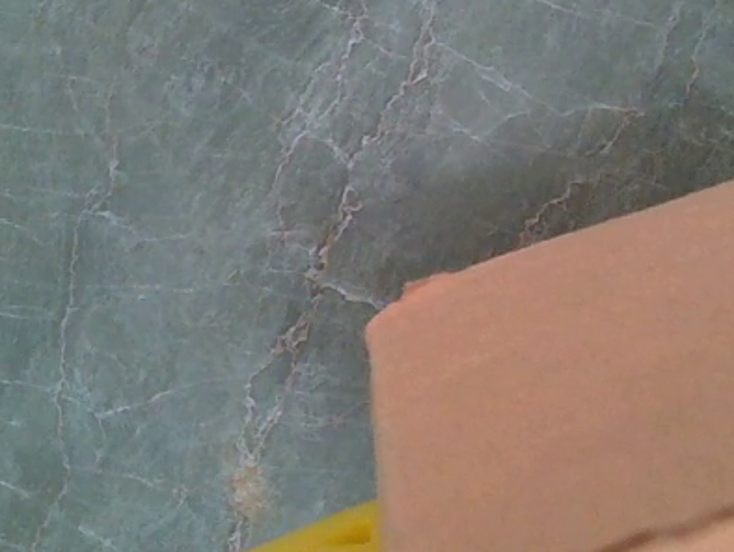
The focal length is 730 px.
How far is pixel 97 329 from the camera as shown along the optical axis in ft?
0.66

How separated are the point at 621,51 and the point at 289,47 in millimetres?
89

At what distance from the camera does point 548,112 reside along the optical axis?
19.4 centimetres

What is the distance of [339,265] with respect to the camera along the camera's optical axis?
199 millimetres

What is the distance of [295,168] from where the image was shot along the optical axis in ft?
0.64

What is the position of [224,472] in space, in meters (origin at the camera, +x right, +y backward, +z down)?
(-0.039, -0.207, 0.054)

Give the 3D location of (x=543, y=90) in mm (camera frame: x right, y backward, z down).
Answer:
(47, -193, -50)

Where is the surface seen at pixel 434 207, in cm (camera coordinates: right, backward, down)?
(1.9, -19.7, -1.8)

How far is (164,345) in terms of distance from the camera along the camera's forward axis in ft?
0.66

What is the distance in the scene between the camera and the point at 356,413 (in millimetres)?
204

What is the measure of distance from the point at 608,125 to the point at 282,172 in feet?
0.29

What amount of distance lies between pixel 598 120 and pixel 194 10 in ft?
0.37

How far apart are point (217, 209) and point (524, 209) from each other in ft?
0.27

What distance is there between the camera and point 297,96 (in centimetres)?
19.4

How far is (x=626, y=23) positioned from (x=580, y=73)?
1.8 cm

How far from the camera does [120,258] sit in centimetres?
19.9

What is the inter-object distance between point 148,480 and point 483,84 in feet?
0.47

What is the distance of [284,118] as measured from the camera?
0.19 metres
